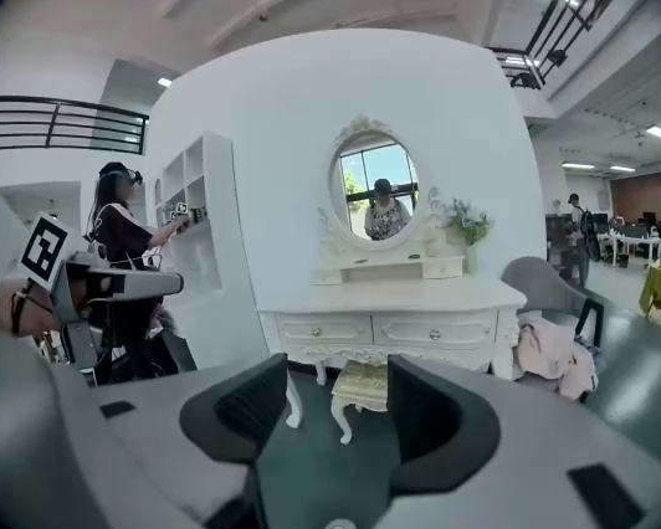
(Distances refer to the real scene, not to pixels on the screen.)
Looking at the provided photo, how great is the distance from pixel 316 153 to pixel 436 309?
3.247 ft

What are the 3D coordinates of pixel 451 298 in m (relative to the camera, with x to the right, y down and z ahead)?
(0.387, 0.111, 0.536)

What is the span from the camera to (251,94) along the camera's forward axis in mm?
1075

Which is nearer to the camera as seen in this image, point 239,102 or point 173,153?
point 239,102

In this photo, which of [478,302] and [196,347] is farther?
[196,347]

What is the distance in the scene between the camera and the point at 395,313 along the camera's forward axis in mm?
563

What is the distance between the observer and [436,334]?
0.515m

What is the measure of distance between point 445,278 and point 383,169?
0.608m

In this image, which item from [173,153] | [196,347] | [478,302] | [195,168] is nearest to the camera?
[478,302]

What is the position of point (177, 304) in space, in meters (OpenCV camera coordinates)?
(-0.954, 0.255, 0.973)

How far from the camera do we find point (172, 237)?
1.387 meters

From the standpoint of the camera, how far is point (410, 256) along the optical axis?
0.856 metres

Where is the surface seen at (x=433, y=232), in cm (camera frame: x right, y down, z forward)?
(48.5, -14.9, 81.5)

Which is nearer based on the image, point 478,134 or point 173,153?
point 478,134

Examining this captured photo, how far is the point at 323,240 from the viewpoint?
1045mm

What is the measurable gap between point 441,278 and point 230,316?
4.257 ft

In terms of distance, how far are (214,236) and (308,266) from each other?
66.4 cm

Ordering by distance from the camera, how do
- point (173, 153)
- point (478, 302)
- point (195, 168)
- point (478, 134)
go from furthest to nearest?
point (173, 153) > point (195, 168) > point (478, 134) > point (478, 302)

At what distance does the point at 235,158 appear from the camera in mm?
1228

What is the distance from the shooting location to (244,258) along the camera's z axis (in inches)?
52.70

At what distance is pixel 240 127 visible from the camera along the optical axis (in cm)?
116.2

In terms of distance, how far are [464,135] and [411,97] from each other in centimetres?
33.4

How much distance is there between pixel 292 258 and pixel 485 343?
1051 millimetres
